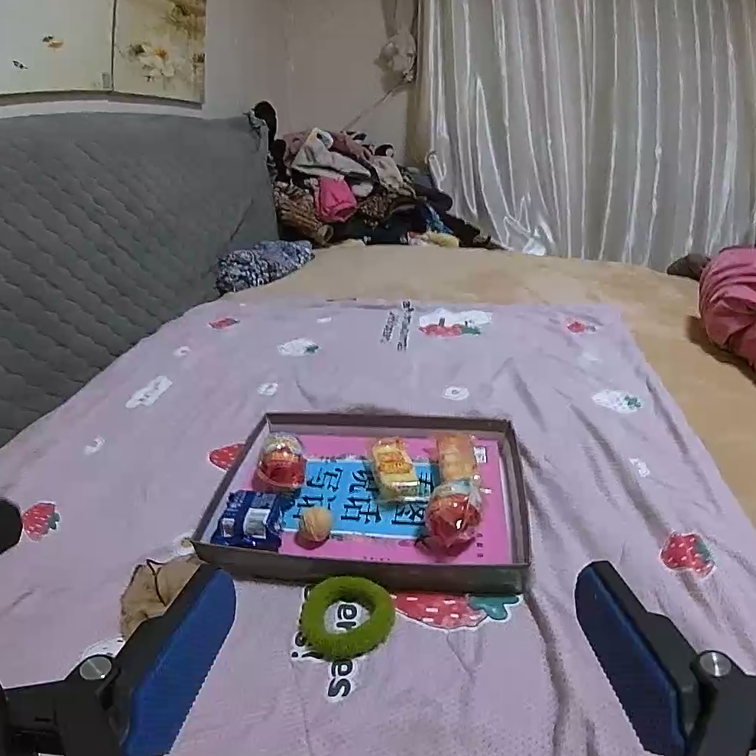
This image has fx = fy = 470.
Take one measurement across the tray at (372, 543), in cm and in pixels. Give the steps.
True span ≈ 31.6 cm
Edges: (213, 496), (526, 507)
Span in the image = √((526 - 213)² + (507 - 496)²) = 313 px
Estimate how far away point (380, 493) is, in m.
0.467
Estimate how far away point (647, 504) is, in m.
0.446
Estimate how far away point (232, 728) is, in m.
0.263
